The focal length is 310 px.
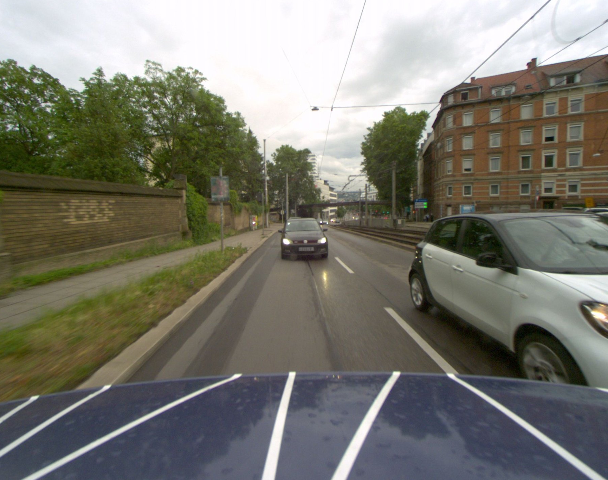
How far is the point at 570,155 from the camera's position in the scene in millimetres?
39271

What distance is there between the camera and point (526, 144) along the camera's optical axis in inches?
1611

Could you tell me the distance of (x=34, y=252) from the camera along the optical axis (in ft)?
21.2

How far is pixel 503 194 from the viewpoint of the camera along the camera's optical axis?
42.9 m

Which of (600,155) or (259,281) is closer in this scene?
(259,281)

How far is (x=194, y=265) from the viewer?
822 cm

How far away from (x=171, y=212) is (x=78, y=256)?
17.6 ft

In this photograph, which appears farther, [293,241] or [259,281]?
[293,241]

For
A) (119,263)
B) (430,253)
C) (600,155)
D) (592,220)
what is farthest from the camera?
(592,220)

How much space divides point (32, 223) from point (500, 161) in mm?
50136

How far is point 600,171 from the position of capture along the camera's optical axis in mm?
38360

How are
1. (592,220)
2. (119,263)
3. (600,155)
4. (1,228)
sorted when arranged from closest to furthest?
(1,228), (119,263), (600,155), (592,220)

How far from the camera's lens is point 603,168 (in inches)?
1506

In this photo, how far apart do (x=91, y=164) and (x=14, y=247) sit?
15901 millimetres

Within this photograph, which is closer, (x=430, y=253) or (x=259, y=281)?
(x=430, y=253)

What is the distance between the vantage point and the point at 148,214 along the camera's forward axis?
11.0 meters

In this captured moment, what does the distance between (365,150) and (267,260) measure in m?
56.5

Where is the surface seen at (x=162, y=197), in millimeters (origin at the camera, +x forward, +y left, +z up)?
(11755, 5590, 1694)

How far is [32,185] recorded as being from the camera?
646 cm

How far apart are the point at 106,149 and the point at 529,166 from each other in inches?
1908

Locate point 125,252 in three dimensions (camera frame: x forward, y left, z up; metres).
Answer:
(9.74, 5.76, -0.39)

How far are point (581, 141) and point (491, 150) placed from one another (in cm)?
927

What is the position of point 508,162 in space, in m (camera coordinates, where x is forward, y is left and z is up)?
(42.15, -27.54, 10.54)
